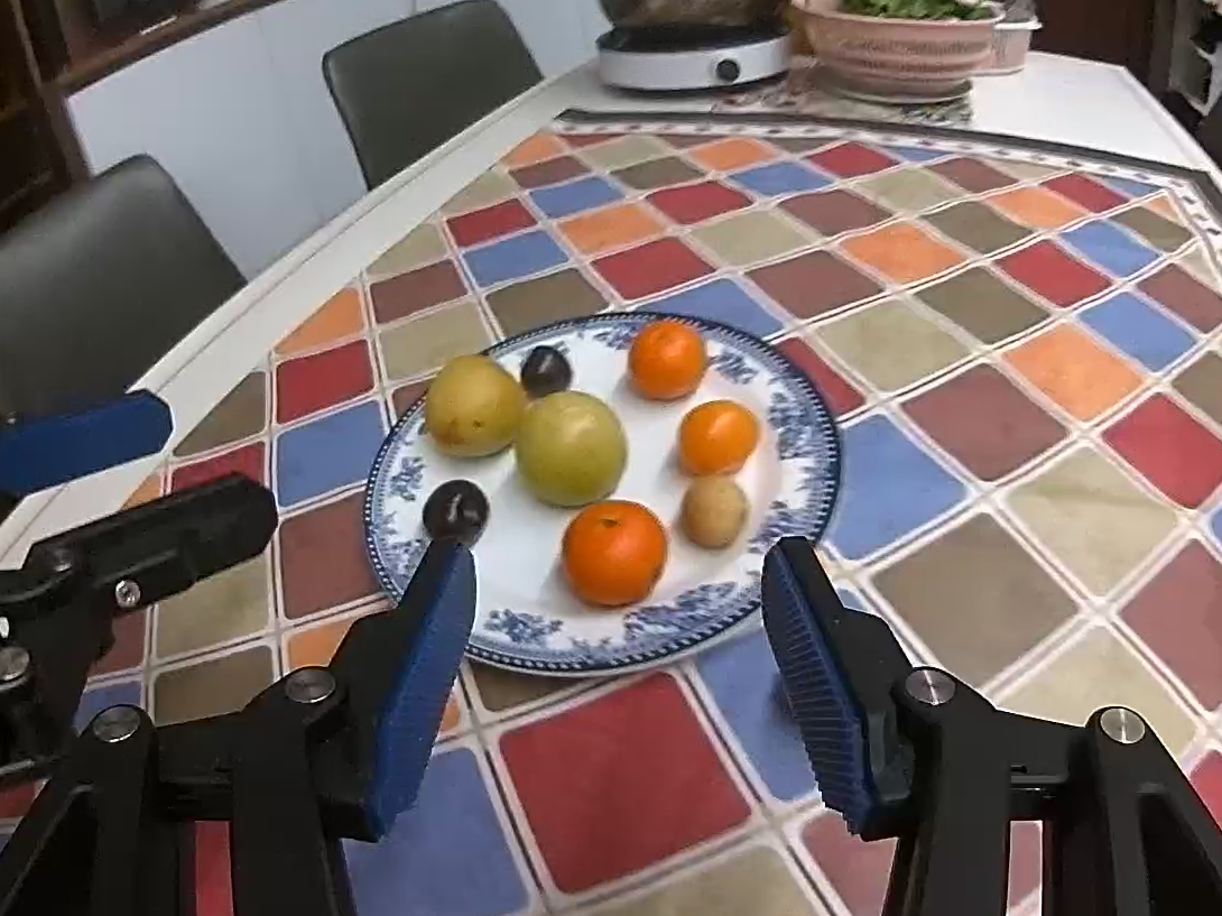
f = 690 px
**Question:** To pick up the orange at pixel (617, 544), how wide is it across (centimeters)?
**Answer:** 3.8 centimetres.

**Question:** How far is the orange at pixel (617, 544) from where the picture was taken (centimeters)?
**Answer:** 24.2 centimetres.

**Question:** How far off is the blue-patterned white plate at pixel (536, 625) from whoever took this picture (centimeters)?
**Answer:** 24.5 centimetres.

**Question:** So how far is the blue-patterned white plate at pixel (536, 625) from the orange at pixel (617, 544) (centimeters)?
**Answer:** 4.5 centimetres.

